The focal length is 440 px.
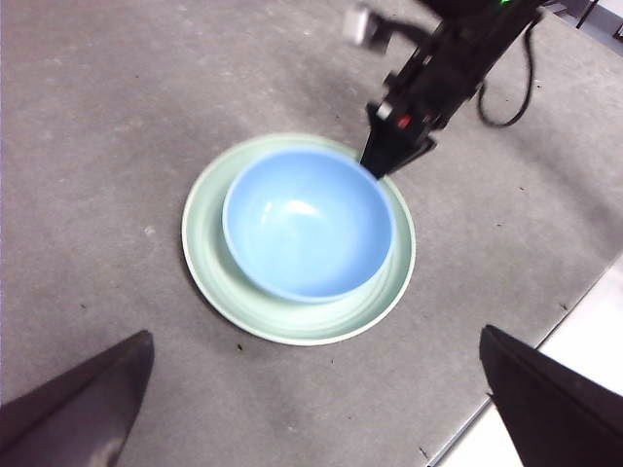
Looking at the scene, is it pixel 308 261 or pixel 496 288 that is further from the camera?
pixel 496 288

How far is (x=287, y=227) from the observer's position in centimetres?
41.6

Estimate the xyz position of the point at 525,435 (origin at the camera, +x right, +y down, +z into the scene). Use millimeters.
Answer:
(46, 45, 100)

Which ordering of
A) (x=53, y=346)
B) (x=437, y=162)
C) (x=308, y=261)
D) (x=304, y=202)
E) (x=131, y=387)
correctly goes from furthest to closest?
(x=437, y=162) > (x=304, y=202) > (x=308, y=261) > (x=53, y=346) > (x=131, y=387)

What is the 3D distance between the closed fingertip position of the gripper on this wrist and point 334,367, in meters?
0.245

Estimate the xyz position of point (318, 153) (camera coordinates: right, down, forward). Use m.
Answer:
(0.000, -0.076, 0.417)

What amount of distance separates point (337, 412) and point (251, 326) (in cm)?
9.2

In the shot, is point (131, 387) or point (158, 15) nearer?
point (131, 387)

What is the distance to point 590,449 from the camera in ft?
0.259

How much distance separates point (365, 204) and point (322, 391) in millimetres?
172

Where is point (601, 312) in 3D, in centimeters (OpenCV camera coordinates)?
(28.3, 7.9, 44.6)

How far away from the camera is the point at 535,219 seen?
510mm

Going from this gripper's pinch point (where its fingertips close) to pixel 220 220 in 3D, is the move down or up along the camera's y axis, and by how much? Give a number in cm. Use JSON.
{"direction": "up", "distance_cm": 4.2}

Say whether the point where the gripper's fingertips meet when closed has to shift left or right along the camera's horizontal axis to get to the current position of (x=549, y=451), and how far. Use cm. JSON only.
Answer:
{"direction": "right", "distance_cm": 4.6}

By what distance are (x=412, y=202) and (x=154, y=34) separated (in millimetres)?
397

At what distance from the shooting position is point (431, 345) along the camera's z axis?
1.261 ft

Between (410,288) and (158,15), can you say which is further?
(158,15)

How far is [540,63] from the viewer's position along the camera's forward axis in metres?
0.749

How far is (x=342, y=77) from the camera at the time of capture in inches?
23.82

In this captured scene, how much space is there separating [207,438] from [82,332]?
0.123m

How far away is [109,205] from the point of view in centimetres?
40.2

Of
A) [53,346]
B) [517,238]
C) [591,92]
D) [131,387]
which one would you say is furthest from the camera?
[591,92]

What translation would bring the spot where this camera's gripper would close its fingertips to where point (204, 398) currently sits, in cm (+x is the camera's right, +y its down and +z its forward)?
(-8.3, 8.9, 19.7)

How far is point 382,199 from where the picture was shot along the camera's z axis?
0.407 metres

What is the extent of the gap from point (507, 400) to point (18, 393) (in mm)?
320

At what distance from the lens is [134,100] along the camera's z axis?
493 mm

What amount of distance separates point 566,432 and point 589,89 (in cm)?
80.5
